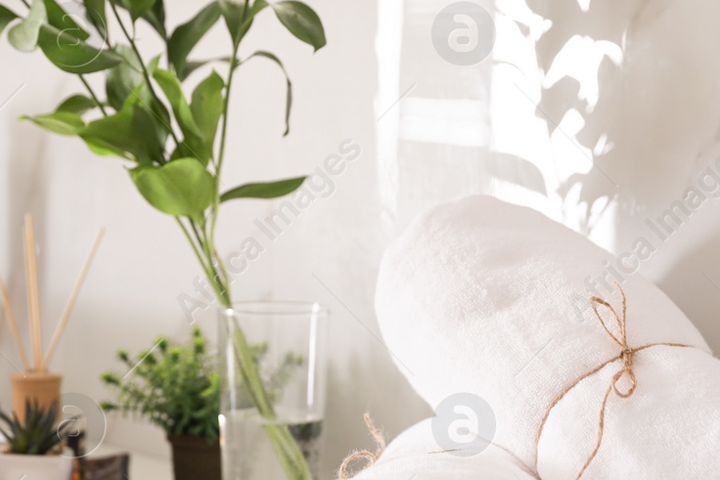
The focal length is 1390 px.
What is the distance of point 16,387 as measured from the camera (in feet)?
4.00

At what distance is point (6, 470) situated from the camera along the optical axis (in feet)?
3.49

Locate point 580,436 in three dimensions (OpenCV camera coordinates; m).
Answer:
(0.12, 0.11, 0.76)

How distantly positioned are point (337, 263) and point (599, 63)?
297 millimetres

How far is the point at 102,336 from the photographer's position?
136 cm

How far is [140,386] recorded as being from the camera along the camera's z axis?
49.7 inches

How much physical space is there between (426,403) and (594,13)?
32 centimetres

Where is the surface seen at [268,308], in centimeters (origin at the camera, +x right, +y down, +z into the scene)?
(-7, 5, 102)

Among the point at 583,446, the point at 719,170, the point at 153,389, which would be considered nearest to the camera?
the point at 583,446

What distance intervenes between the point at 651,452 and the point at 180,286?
64 centimetres

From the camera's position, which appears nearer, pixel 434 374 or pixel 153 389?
pixel 434 374

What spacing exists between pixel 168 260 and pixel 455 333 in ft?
1.72

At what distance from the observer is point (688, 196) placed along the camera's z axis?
93 cm

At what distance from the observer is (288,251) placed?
119 cm

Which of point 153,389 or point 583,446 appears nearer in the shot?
point 583,446

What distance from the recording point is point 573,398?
77 cm

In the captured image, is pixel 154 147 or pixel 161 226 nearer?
pixel 154 147

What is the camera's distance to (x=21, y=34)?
92 cm

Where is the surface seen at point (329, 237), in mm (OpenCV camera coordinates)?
(-26, -2, 1154)

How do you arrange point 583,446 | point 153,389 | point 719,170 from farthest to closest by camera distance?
1. point 153,389
2. point 719,170
3. point 583,446

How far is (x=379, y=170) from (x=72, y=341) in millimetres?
441

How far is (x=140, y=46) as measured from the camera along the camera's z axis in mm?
1274

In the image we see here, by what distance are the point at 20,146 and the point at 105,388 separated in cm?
28
